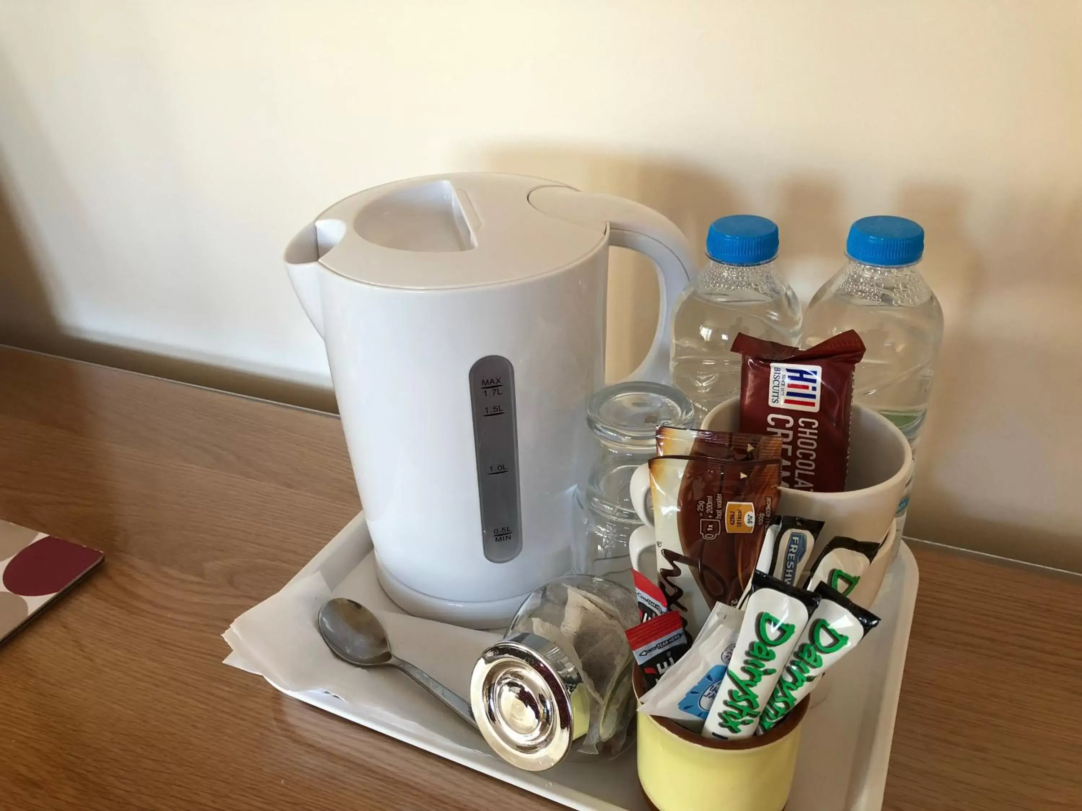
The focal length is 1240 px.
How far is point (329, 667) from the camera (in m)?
0.605
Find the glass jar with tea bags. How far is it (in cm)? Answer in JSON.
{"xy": [558, 676], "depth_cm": 52.7}
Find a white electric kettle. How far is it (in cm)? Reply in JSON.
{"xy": [471, 369], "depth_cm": 56.1}
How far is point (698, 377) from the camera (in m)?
0.670
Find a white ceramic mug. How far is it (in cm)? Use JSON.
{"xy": [830, 508], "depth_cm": 49.2}
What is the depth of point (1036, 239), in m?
0.633
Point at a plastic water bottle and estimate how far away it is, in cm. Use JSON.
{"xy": [885, 322], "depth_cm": 62.7}
